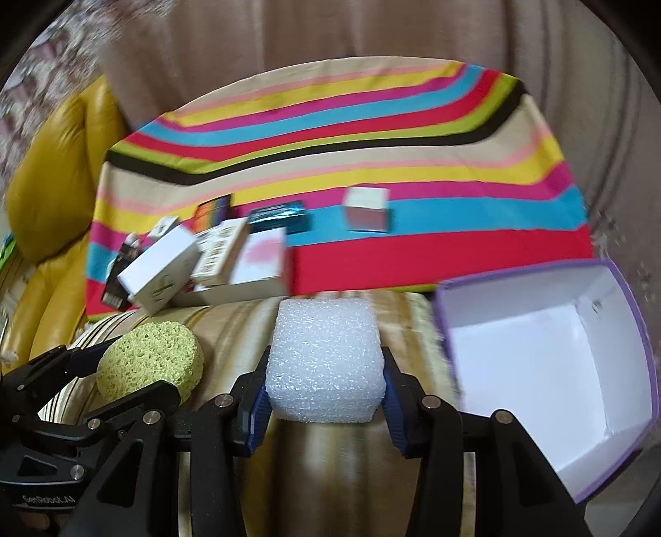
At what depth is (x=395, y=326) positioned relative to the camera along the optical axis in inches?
6.52

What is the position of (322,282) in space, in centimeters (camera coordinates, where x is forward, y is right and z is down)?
(24.7, -0.3, -0.3)

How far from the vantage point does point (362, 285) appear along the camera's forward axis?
23.8 centimetres

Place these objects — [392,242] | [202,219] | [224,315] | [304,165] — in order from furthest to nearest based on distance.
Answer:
[304,165]
[202,219]
[392,242]
[224,315]

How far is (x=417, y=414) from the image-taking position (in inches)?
2.84

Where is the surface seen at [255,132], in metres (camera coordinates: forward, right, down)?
(0.527, -0.172, -0.375)

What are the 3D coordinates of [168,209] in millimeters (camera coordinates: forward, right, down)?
(409, -304, -148)

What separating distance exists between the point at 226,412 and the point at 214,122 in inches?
28.35

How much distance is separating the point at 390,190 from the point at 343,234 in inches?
3.99

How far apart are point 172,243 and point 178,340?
12.0cm

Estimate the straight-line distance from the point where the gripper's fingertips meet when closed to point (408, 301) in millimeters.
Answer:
106

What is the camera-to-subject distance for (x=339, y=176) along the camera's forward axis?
35.6 cm

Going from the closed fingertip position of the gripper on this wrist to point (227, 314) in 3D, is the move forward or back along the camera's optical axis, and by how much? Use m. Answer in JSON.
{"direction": "forward", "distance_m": 0.063}

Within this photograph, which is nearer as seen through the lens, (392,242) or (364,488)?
(364,488)

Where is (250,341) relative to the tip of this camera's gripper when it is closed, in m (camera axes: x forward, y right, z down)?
(0.029, -0.049, 0.000)

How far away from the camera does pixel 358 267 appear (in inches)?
9.87

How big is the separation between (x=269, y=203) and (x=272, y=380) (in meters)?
0.298

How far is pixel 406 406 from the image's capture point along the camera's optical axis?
2.99 inches

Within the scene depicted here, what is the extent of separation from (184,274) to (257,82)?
0.581m

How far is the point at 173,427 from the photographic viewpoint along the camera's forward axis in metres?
0.065

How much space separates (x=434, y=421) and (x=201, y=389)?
12.5 centimetres

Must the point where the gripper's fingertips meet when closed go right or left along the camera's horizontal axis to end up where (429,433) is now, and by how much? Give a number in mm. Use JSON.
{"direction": "right", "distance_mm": 31}

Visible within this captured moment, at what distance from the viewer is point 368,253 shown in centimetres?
25.8

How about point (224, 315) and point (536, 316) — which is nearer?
point (224, 315)

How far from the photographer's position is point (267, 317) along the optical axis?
0.583ft

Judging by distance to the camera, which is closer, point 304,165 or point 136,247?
point 136,247

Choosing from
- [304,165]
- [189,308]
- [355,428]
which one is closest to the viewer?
[355,428]
